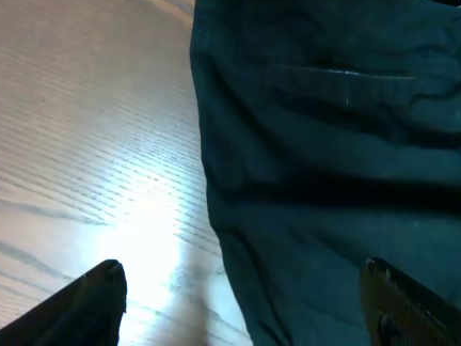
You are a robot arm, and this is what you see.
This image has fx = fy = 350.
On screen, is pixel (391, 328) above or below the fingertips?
Below

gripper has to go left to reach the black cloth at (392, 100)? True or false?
False

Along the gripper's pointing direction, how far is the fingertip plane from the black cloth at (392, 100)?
0.213m

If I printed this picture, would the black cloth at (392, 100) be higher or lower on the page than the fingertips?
Higher

